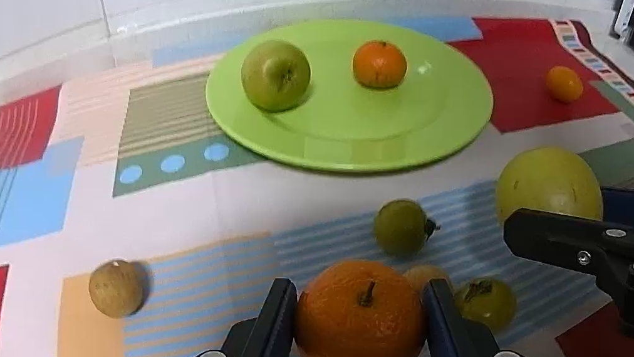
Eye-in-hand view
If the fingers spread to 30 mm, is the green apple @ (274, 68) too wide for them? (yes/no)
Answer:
Yes.
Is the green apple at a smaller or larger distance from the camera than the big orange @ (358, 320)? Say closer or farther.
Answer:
Farther.
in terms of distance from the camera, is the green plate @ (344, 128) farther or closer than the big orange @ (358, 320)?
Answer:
Farther.
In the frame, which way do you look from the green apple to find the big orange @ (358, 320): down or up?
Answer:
Down.
